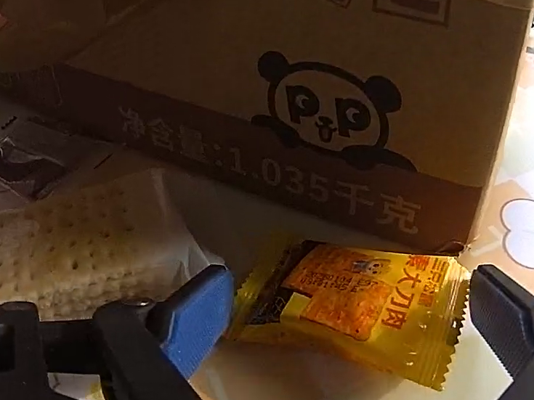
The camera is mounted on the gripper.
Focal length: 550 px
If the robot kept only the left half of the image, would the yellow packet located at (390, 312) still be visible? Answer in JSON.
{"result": "no"}
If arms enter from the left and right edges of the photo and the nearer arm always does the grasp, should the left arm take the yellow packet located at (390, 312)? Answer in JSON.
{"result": "no"}
